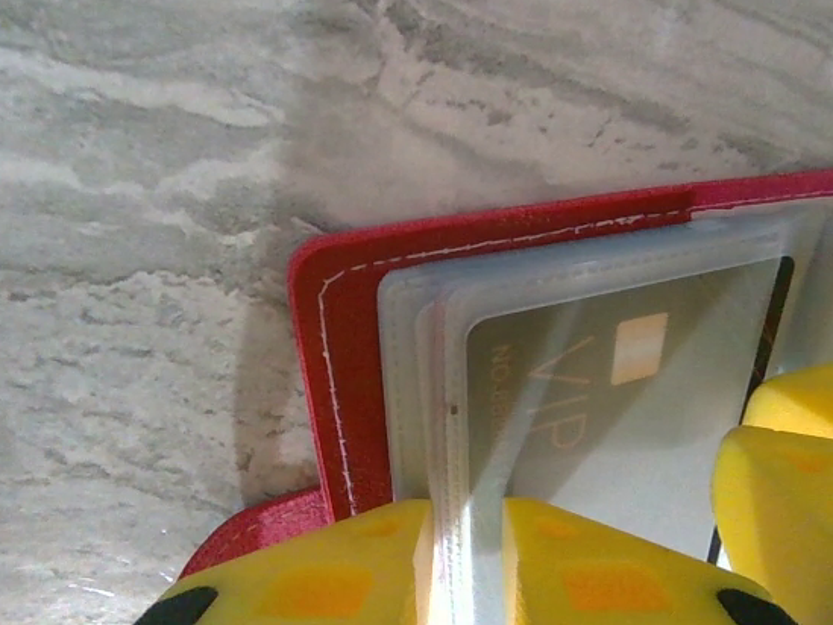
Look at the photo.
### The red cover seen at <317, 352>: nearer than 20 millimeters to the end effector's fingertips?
no

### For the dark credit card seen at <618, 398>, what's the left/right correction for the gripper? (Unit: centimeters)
The side-to-side move that centers the gripper on the dark credit card seen at <618, 398> is 2.3 centimeters right.

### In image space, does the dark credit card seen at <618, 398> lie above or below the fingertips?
The dark credit card seen at <618, 398> appears above the fingertips in the image.

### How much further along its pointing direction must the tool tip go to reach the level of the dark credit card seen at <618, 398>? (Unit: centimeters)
Counting only the direction the gripper points, the dark credit card seen at <618, 398> is ahead of the jaw tips by 0.9 centimeters.

